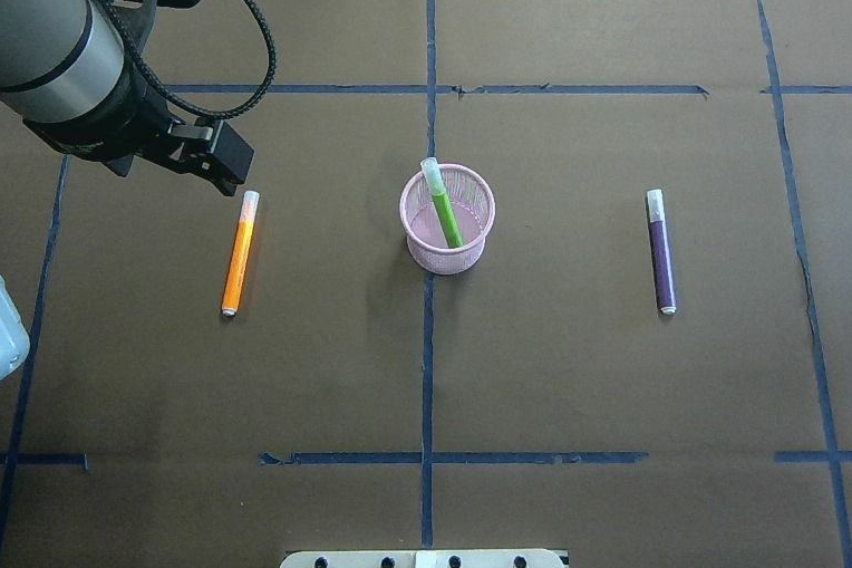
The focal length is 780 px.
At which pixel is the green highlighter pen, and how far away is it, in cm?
(431, 170), 75.2 cm
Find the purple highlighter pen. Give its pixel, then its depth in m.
(662, 259), 0.818 m
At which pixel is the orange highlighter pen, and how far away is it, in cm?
(249, 207), 84.1 cm
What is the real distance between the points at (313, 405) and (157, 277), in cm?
21.5
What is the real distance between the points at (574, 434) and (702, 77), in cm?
43.0
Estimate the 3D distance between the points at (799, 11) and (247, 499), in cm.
81.8
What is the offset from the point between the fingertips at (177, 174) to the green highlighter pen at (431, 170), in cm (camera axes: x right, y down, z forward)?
20.0, -0.6, 12.7
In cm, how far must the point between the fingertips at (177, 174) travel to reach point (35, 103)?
20.1
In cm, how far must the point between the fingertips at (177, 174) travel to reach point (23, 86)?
22.0
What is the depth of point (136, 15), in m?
0.479
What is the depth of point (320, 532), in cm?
73.1
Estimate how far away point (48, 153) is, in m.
0.861
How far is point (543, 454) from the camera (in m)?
0.760
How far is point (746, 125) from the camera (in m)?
0.888
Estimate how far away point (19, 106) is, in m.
0.433
